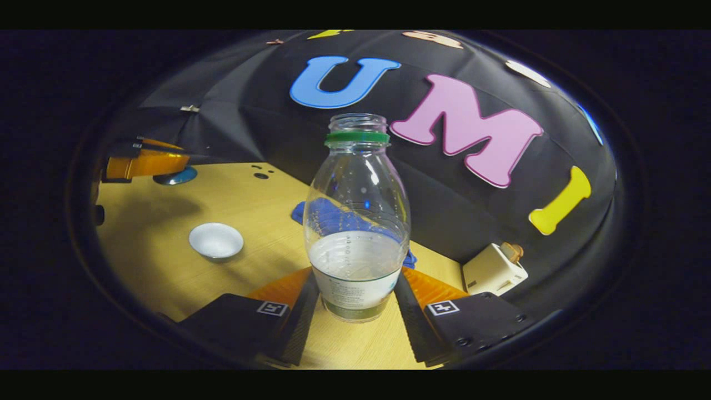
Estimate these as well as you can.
camera-to-point at (x=384, y=220) distance ... 3.6 in
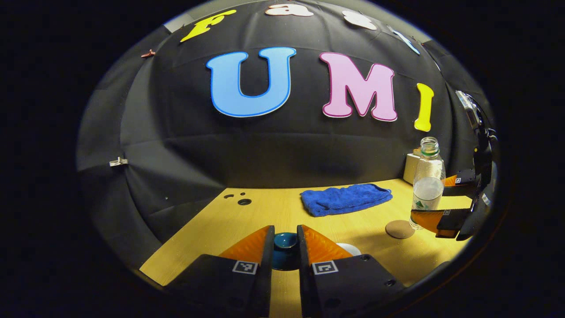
camera-to-wooden table near (x=273, y=212) distance ... 17.0 in
